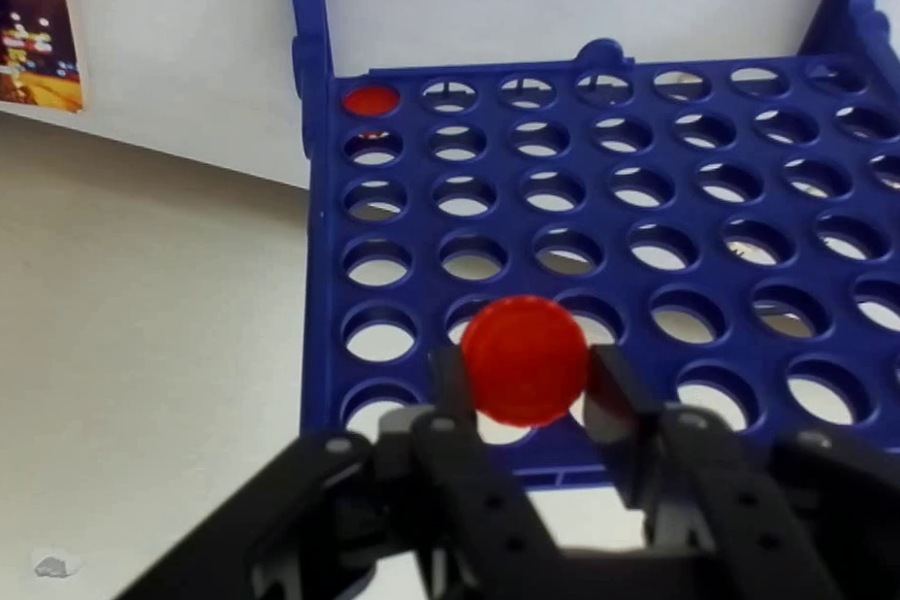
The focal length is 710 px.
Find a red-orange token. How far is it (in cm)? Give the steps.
Location: (525, 344)
Edges: (513, 297), (542, 426)
Span in the image = √((542 - 513)² + (426 - 297)²) = 132 px
Physical span ≈ 3.1 cm
Depth = focal length · physical span / span in the image = 710 · 3.1 / 132 = 16.7 cm
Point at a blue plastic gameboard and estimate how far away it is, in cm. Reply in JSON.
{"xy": [744, 195], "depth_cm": 28.7}
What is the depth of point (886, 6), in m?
0.361
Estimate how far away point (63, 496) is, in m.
0.329
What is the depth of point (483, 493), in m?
0.099
